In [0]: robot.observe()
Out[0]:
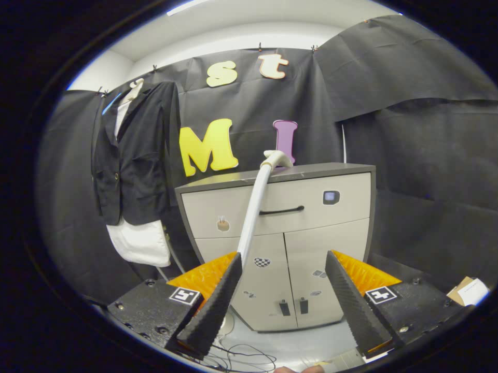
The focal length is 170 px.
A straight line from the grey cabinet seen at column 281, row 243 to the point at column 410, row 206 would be 591 millimetres long.
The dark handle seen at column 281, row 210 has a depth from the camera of 389 millimetres.
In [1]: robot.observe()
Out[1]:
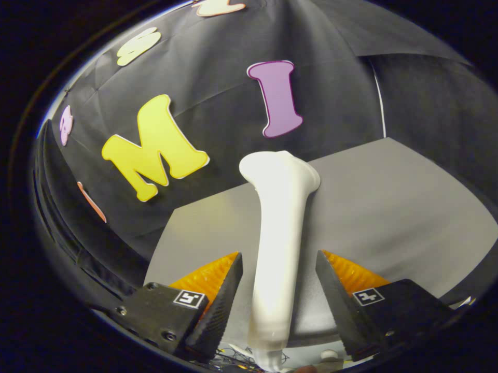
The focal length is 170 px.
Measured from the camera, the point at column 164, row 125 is 423 millimetres away.
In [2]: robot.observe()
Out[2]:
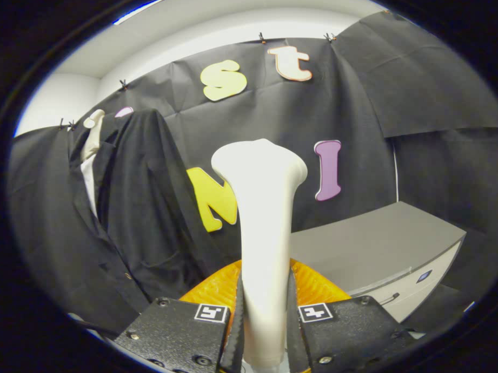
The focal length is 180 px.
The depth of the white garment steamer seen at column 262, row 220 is 125 millimetres.
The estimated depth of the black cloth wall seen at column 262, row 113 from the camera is 656 millimetres.
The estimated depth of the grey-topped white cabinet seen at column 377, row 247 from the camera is 289 millimetres.
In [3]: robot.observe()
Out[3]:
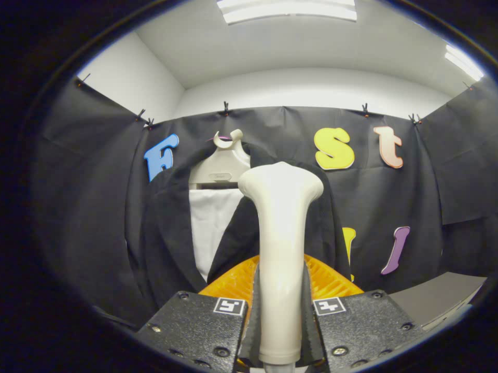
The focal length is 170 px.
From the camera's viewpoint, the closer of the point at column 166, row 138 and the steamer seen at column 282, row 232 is the steamer seen at column 282, row 232.
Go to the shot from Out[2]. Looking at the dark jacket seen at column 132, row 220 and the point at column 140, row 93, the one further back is the point at column 140, row 93.
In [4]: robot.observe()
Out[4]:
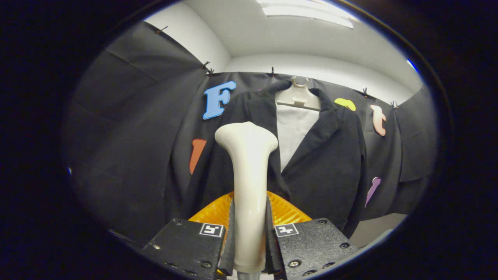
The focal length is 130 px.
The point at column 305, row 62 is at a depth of 1378 millimetres.
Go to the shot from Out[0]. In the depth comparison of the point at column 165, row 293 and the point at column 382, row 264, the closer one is the point at column 165, row 293.
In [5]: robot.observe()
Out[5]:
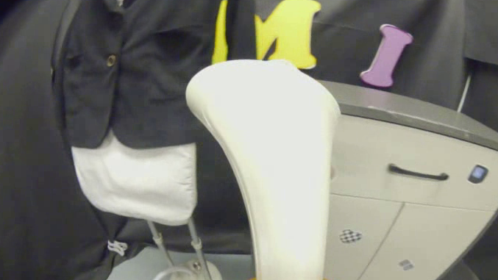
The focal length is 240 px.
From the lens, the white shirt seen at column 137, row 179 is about 405 millimetres away.
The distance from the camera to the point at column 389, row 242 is 362 millimetres.
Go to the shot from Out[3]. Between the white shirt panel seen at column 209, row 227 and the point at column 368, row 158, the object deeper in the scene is the point at column 368, row 158.
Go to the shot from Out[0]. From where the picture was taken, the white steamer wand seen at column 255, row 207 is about 335 millimetres away.
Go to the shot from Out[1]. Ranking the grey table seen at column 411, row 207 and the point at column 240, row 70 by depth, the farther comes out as the point at column 240, row 70.
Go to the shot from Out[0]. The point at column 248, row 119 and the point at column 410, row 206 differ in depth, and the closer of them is the point at column 410, row 206.
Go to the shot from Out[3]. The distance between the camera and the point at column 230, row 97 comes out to 1624 millimetres.
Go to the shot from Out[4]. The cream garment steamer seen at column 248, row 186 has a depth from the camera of 114 millimetres.
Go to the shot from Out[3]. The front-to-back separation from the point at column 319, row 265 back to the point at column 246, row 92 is 1462 millimetres.
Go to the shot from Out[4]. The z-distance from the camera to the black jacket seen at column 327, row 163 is 219 millimetres.
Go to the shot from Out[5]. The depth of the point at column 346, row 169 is 334 millimetres.
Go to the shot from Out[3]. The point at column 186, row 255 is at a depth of 245 millimetres.
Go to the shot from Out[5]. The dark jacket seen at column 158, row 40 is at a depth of 359 millimetres.
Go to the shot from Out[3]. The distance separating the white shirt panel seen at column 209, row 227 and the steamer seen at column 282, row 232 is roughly 194 millimetres.
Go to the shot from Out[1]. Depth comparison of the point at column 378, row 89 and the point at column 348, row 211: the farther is the point at column 378, row 89.
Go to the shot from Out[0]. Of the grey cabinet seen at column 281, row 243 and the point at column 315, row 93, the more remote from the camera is the point at column 315, row 93.
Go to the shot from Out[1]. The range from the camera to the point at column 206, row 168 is 534 millimetres.
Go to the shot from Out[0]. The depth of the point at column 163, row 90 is 496 millimetres.
